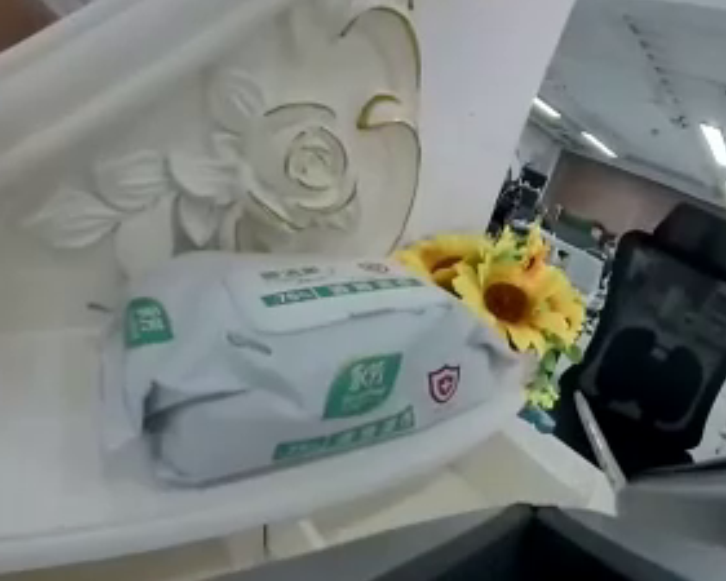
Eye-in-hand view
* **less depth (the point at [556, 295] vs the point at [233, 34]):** The point at [233, 34]
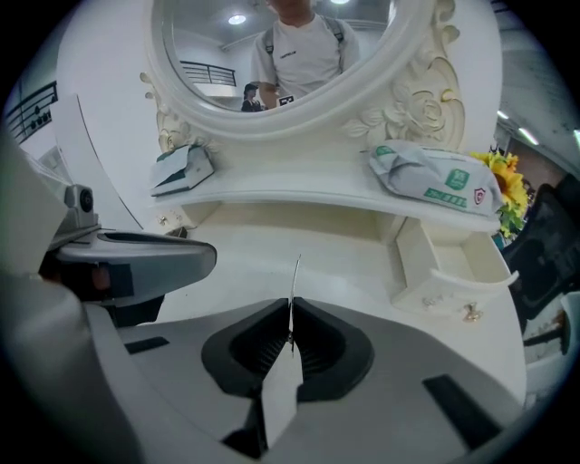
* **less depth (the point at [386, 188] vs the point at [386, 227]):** The point at [386, 188]
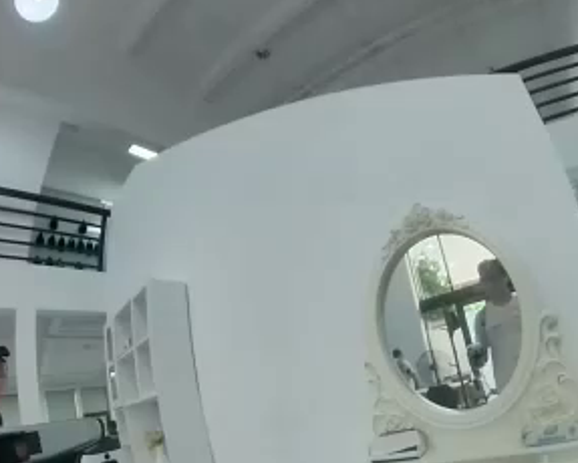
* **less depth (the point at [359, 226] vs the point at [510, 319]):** The point at [510, 319]
